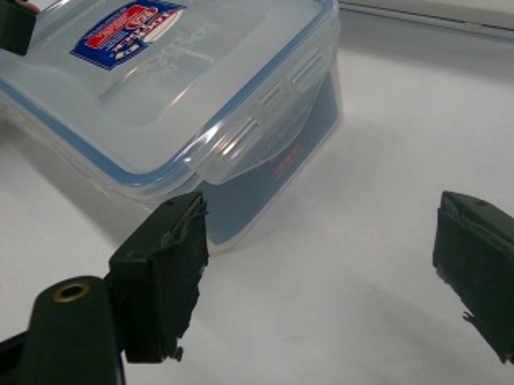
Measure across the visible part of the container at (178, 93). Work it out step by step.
Physical size ≈ 15.0 cm
Edge pixels: (33, 124), (335, 124)
Apparent size = 335 − 33 = 302 px
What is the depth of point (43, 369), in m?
0.049
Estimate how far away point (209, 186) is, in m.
0.146
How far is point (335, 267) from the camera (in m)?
0.161
